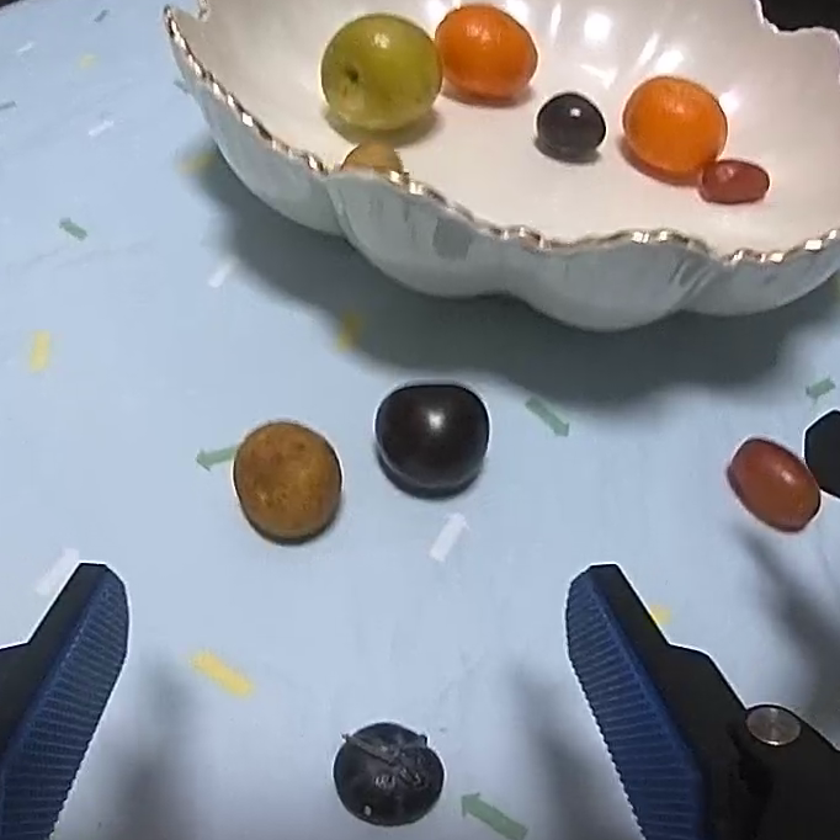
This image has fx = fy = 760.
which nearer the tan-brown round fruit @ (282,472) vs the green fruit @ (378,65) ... The tan-brown round fruit.
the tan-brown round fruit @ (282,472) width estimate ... 2.5 centimetres.
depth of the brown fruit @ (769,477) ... 18.0 centimetres.
